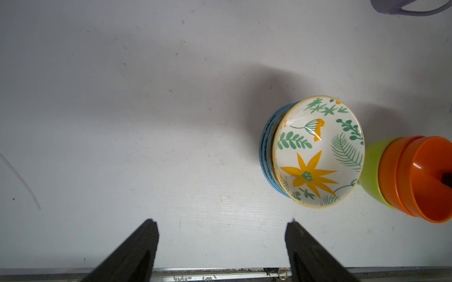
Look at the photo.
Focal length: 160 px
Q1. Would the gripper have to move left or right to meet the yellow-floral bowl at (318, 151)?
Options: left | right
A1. right

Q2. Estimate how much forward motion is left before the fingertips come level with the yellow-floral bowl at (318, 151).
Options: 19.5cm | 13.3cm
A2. 13.3cm

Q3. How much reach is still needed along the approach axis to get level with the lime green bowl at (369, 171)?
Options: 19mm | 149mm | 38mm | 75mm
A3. 149mm

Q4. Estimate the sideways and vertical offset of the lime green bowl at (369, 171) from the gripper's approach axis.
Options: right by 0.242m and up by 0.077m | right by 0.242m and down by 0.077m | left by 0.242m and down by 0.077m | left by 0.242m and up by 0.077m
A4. right by 0.242m and down by 0.077m

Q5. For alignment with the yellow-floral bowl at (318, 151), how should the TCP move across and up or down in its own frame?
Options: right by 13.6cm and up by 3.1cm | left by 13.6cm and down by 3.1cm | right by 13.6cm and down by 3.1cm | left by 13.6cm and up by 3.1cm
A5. right by 13.6cm and down by 3.1cm

